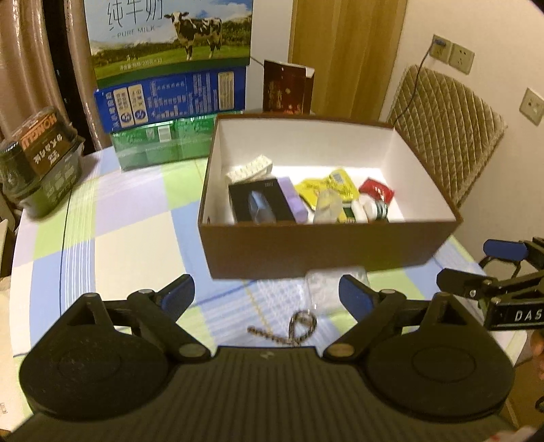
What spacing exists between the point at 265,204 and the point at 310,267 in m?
0.11

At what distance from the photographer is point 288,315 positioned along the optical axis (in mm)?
312

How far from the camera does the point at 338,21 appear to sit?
0.57 meters

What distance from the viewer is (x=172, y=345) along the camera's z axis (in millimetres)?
61

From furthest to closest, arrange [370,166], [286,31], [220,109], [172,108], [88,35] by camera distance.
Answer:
[286,31] → [370,166] → [220,109] → [172,108] → [88,35]

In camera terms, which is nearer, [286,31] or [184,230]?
[184,230]

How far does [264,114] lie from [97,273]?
0.38 metres

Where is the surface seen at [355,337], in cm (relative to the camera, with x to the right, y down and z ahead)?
(2.6, 3.6, 6.6)

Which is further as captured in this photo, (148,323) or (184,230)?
(184,230)

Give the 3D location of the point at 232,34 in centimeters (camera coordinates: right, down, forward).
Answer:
(-5.7, -29.8, 33.5)

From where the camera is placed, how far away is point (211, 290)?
0.33 meters

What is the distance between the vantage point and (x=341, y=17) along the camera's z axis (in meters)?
0.56

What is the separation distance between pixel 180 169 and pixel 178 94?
154mm

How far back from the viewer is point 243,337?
0.945ft

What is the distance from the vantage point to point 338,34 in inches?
23.65

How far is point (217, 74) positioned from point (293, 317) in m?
0.41

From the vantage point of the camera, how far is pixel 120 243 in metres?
0.36

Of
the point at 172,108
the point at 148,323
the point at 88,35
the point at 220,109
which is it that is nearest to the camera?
the point at 148,323

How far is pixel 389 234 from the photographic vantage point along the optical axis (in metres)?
0.28

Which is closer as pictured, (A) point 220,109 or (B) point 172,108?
(B) point 172,108

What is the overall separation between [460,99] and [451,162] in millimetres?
226

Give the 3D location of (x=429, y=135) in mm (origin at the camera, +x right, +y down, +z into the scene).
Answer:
(582, -290, 735)

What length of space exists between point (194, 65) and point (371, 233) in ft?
1.24
